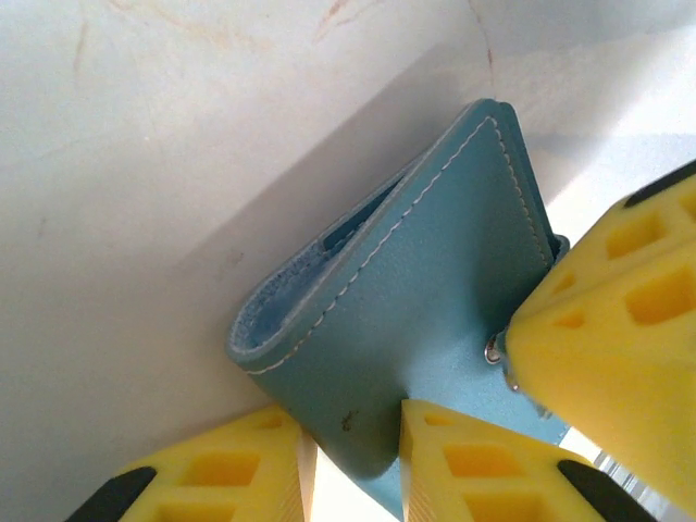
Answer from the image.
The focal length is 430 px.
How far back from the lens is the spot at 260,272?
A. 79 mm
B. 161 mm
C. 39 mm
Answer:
A.
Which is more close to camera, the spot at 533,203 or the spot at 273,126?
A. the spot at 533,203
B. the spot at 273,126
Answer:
B.
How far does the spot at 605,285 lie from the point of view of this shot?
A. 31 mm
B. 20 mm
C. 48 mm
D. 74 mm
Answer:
D.
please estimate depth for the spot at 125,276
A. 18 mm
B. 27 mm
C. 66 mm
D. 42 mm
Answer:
C.
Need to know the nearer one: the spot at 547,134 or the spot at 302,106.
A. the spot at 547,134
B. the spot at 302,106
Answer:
B.
